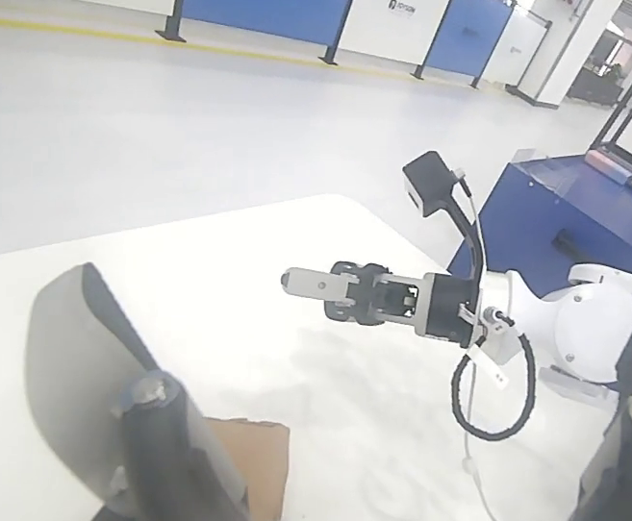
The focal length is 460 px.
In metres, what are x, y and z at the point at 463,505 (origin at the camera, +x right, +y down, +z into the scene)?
(0.131, 0.224, 0.396)

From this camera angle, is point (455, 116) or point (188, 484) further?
point (455, 116)

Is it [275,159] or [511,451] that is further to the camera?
[275,159]

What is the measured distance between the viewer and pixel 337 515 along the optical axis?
36.7 centimetres

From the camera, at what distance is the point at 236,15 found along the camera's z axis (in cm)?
334.7

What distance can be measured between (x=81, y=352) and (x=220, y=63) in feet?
11.151

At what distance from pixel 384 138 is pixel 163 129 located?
4.794 feet

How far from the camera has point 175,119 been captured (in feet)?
7.679

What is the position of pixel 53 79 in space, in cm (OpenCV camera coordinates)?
(-115.4, -80.3, 227.1)

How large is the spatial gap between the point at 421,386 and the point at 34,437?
1.139 feet

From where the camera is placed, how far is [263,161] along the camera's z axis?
7.426ft

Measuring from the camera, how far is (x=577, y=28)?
16.515 feet

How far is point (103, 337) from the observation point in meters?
0.092

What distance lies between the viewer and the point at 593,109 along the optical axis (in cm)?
583.6

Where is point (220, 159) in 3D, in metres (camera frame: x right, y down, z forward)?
(-0.413, -0.449, 2.168)

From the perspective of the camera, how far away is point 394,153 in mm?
2946

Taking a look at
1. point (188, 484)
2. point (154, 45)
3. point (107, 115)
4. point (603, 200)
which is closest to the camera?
point (188, 484)

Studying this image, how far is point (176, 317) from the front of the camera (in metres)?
0.496

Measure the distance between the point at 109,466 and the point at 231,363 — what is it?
39.4 cm

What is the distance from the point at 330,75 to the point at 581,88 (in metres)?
4.185

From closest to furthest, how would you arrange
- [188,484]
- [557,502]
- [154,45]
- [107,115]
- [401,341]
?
1. [188,484]
2. [557,502]
3. [401,341]
4. [107,115]
5. [154,45]

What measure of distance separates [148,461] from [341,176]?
2385mm

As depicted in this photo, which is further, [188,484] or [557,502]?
[557,502]
